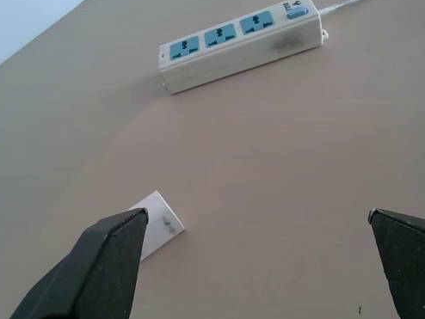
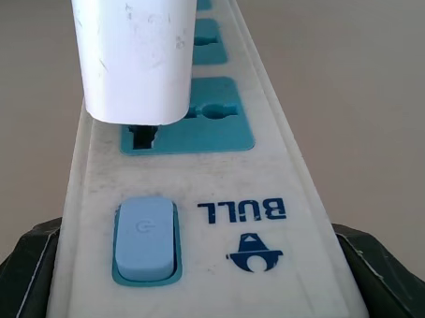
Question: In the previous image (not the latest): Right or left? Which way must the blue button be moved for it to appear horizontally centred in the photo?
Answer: left

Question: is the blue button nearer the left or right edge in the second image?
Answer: left

